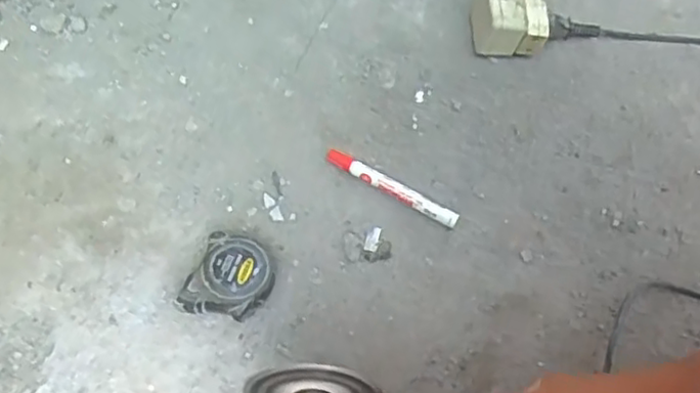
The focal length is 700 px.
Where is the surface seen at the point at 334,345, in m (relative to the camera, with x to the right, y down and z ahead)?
(-0.015, 0.136, 0.639)

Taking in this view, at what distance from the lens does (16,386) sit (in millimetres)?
611

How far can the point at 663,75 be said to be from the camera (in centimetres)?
76.3

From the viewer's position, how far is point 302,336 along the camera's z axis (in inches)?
25.14

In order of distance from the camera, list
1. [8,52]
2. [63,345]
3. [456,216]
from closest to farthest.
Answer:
[63,345] < [456,216] < [8,52]

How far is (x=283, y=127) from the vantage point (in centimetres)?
74.4

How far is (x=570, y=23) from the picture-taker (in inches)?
30.00

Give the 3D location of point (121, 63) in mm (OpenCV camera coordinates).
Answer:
(-256, -148, 781)

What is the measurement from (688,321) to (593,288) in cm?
9.1

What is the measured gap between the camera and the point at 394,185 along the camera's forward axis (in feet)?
2.32

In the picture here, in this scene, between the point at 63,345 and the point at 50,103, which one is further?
the point at 50,103

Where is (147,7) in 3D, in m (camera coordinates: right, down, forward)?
(-0.236, -0.220, 0.814)

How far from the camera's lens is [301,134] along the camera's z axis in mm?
745

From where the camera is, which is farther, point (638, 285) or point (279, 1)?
point (279, 1)

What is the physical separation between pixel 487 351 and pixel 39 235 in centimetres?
44.2

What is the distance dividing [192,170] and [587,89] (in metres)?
0.43

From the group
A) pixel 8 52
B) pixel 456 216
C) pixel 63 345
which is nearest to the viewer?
pixel 63 345

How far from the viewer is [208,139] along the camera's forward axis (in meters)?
0.74

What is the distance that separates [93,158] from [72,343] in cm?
19.2

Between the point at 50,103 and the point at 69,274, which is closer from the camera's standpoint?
the point at 69,274

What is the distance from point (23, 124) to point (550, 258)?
0.56 m

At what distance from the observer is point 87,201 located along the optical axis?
69.1cm

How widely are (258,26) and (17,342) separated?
415 mm
